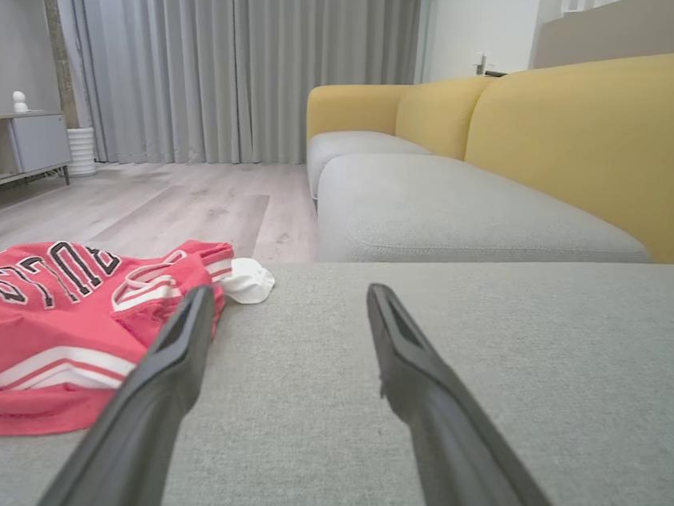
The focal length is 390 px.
From this vantage point, how far off is the surface at 84,135? No need to be exact. Answer in a sentence.
The camera's distance to the surface at 84,135 comes out to 2.76 m.
Camera-wise, the surface at 477,324 or the jersey at 47,329, which is closer? Answer in a sentence.
Depth-wise, of the surface at 477,324 and the jersey at 47,329, the nearer is the jersey at 47,329.
The surface at 146,105 or the surface at 333,194, farther from camera? Answer in a sentence.
Of the pair the surface at 146,105 and the surface at 333,194, the one farther out is the surface at 146,105.
distance from camera to the surface at 534,265? No need to be exact. Answer in a sentence.
From the lens, the surface at 534,265 is about 0.51 m away.
